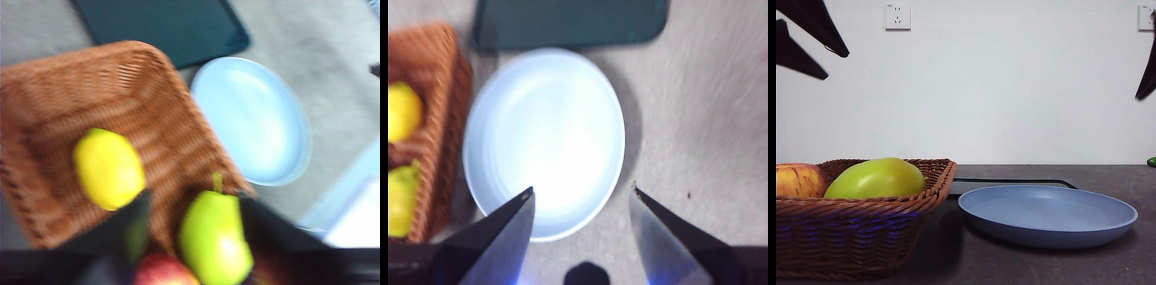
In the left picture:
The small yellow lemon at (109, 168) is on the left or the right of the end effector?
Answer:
Left
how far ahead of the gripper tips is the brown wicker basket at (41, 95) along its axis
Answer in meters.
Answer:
0.145 meters
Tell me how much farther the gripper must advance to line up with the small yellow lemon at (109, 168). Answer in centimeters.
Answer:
9.9 centimeters
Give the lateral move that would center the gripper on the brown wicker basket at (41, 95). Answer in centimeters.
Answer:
14.7 centimeters left
